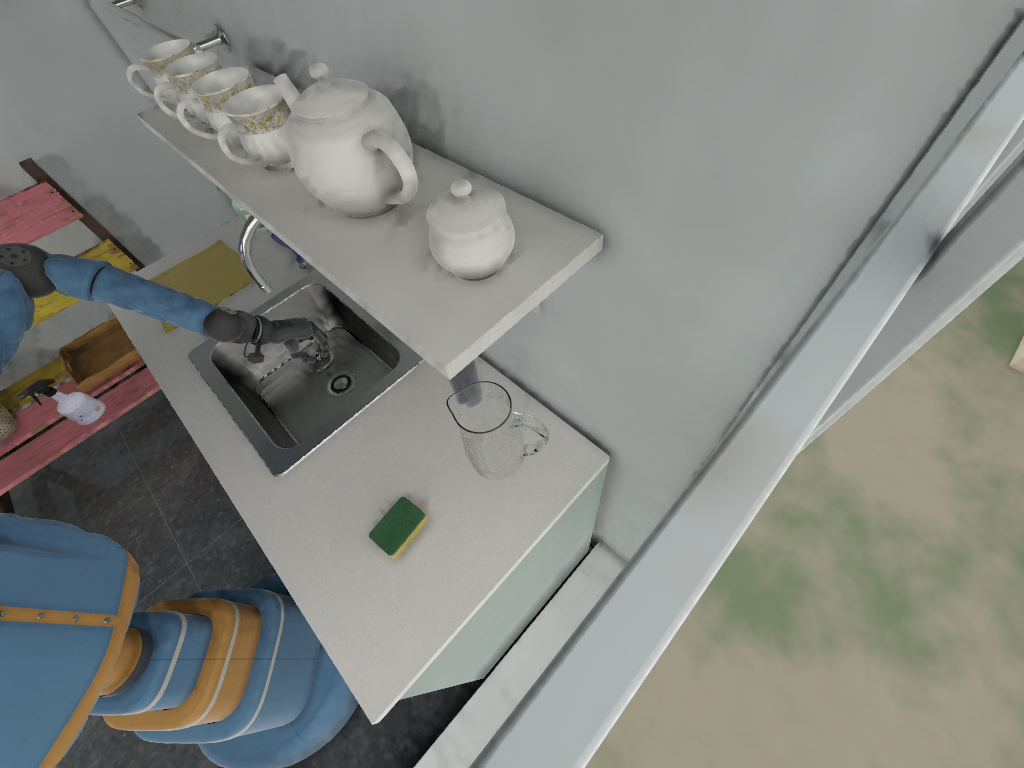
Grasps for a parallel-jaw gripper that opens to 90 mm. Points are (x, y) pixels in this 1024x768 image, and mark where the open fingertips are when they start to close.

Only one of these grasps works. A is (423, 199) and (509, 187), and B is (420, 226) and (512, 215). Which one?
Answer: B

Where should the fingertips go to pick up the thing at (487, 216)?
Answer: [[421, 226], [512, 207]]

